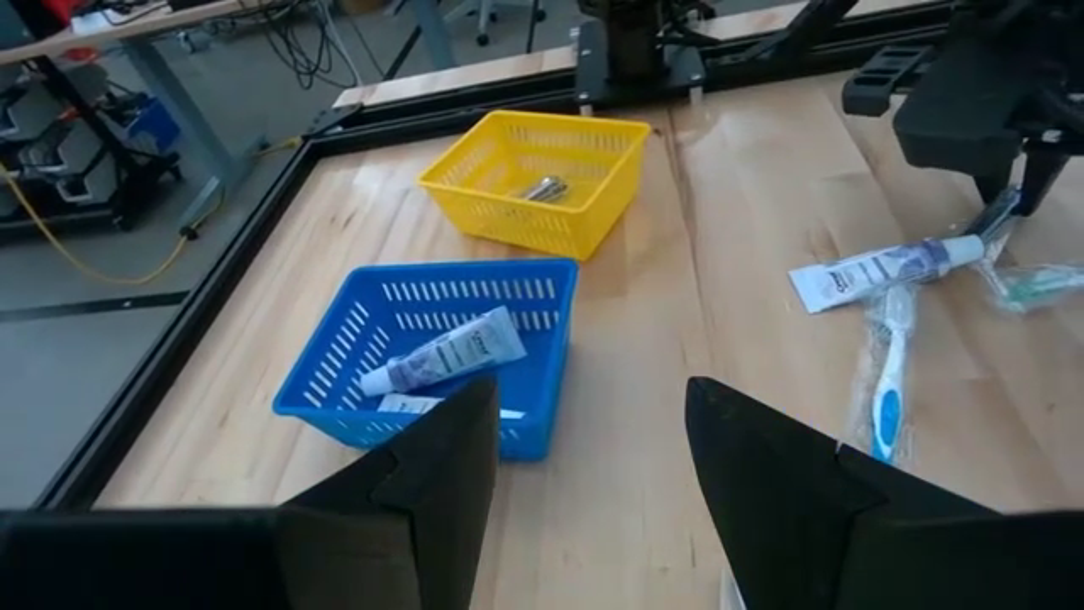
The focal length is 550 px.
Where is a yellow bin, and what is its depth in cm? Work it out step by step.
Pixel: (520, 146)
Edges: (445, 155), (634, 195)
Span in the image = √((634 − 445)² + (195 − 155)²) = 193 px
True span ≈ 15.6 cm
Distance from the camera = focal length × true span / span in the image = 550 × 15.6 / 193 = 44.5 cm
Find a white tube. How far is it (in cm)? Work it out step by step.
Pixel: (480, 344)
Edges: (365, 394), (515, 330)
Span in the image = √((515 − 365)² + (394 − 330)²) = 163 px
True span ≈ 10.1 cm
Distance from the camera = focal length × true span / span in the image = 550 × 10.1 / 163 = 34.1 cm
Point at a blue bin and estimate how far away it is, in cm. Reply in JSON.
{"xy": [400, 304], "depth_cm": 36.7}
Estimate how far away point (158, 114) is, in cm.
277.4
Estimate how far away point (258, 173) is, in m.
2.638
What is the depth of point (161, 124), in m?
2.790
